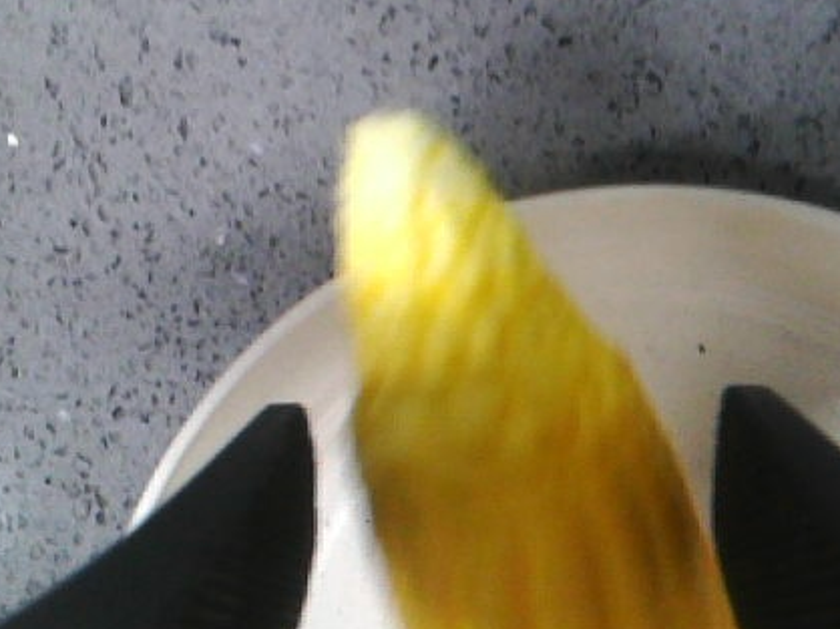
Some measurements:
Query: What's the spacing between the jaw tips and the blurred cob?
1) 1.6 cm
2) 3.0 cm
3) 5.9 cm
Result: 1)
